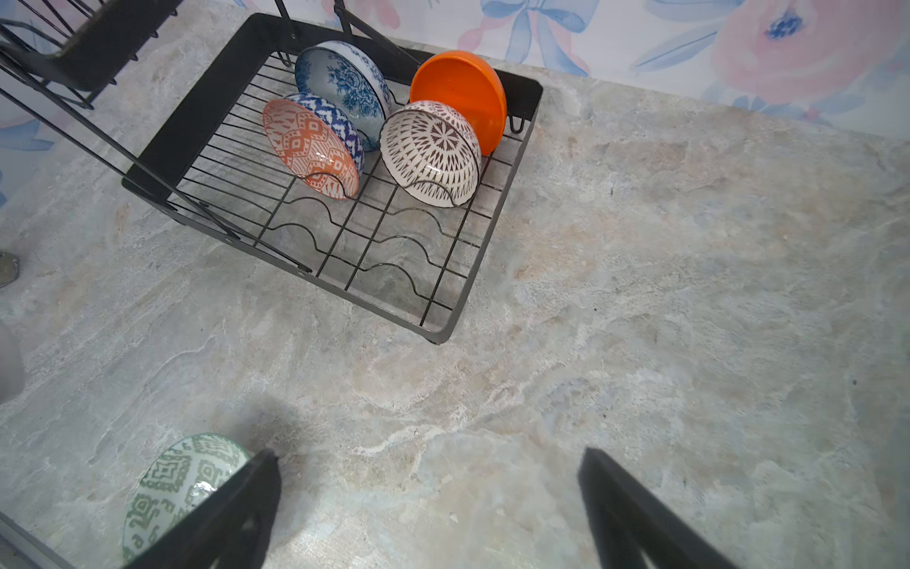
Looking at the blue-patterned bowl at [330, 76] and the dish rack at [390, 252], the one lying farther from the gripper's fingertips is the blue-patterned bowl.
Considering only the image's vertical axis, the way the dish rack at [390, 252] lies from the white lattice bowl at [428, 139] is down.
